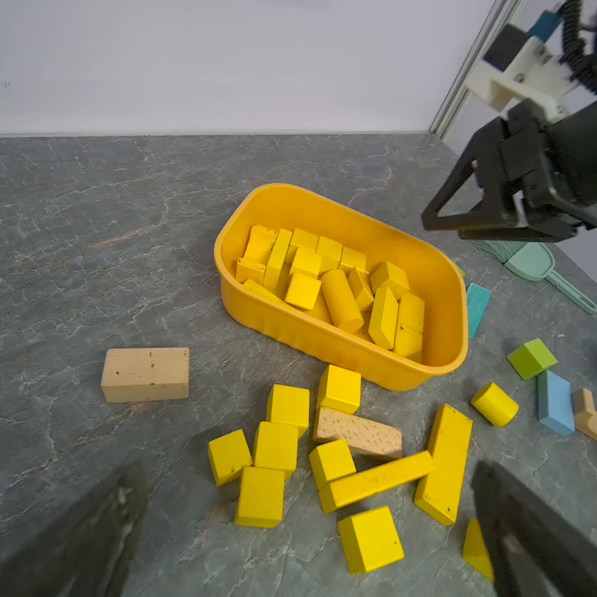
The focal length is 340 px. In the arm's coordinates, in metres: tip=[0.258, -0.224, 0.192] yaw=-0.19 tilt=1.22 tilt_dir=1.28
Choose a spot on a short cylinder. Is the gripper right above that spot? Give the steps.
Short cylinder: at (495, 404)
Spot straight below the gripper: (230, 561)
Offset right in the image ≈ 0.229 m
Offset up in the image ≈ 0.112 m
Image right, in the arm's axes = (cos(yaw), sin(yaw)) = (cos(-0.19), sin(-0.19)) = (0.982, -0.189)
Image up, in the arm's axes = (-sin(yaw), cos(yaw)) = (0.189, 0.982)
Move = offset right * image right + offset up * image up = 0.229 * (0.982, -0.189) + 0.112 * (0.189, 0.982) = (0.246, 0.067) m
Goal = tip + move = (0.258, -0.224) + (0.246, 0.067) = (0.504, -0.157) m
Distance to move = sqrt(0.246^2 + 0.067^2) = 0.255 m
Lined up (within 0.02 m)? 0.255 >= 0.02, so no
